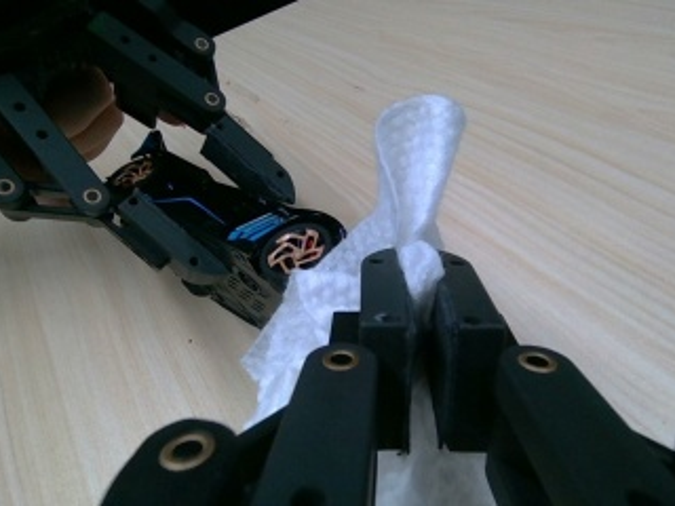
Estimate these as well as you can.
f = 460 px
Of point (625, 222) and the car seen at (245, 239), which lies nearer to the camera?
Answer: the car seen at (245, 239)
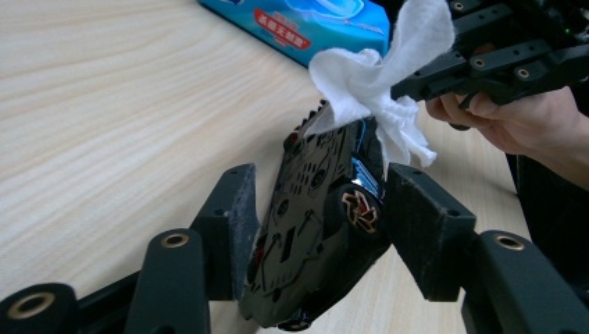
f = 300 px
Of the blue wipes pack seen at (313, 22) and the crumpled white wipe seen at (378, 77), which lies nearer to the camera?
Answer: the crumpled white wipe
